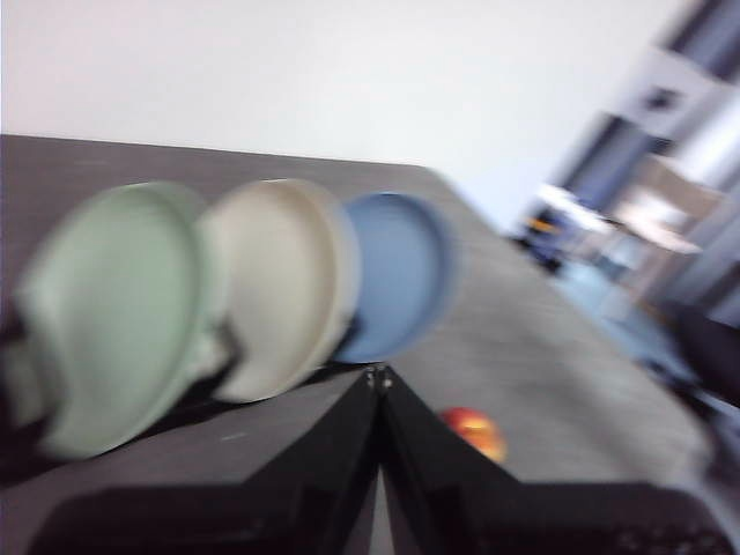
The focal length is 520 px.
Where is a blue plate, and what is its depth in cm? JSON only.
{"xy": [407, 249], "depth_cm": 61.8}
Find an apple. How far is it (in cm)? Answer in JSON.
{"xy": [471, 424], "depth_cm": 54.2}
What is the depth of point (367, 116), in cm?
99.6
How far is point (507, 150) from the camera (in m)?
1.337
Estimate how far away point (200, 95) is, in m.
0.765
